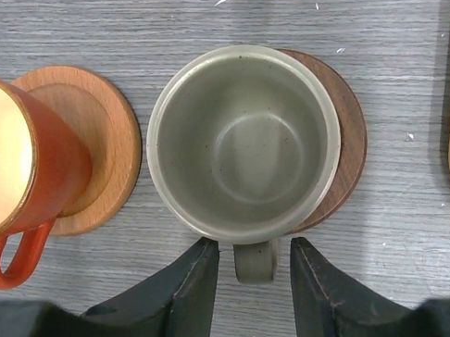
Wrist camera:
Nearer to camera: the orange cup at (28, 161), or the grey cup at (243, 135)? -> the orange cup
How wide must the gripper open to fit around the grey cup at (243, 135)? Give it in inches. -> approx. 2.6 in
